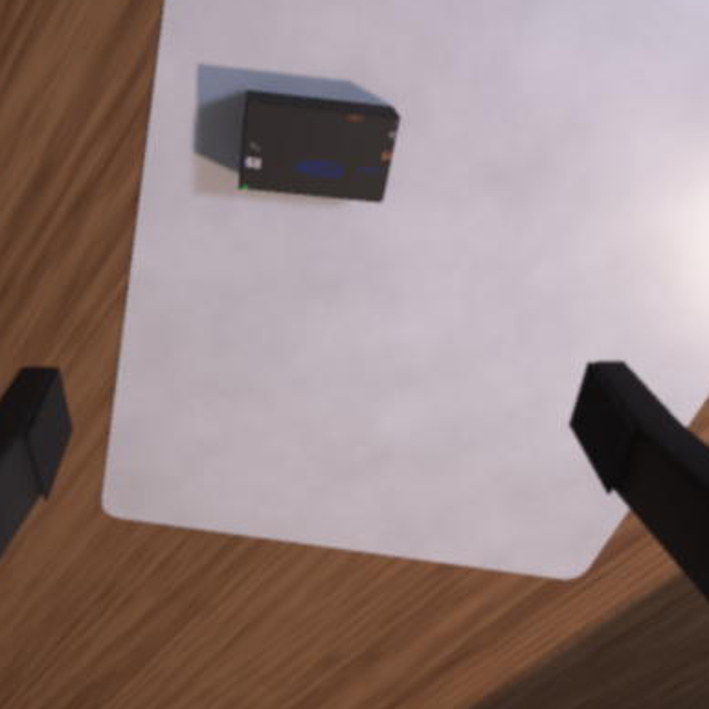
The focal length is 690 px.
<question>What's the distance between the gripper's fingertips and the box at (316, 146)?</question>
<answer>Looks like 0.179 m.</answer>
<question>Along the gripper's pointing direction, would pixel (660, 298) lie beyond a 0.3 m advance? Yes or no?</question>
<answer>No.</answer>
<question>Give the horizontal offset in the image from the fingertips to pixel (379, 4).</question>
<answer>Around 0.035 m right.</answer>
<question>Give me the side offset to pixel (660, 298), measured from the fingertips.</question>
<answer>Roughly 0.193 m right.</answer>
